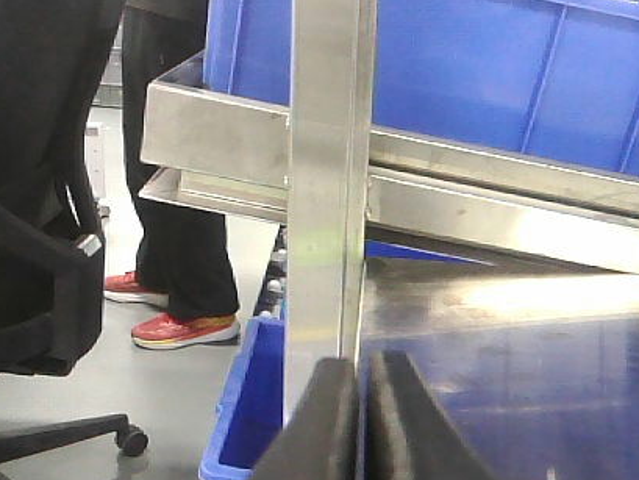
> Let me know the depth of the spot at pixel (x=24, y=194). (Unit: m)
Looks like 1.003 meters.
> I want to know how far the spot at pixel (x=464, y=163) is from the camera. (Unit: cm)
Roughly 65.5 centimeters.
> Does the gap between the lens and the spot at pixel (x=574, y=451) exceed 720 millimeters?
No.
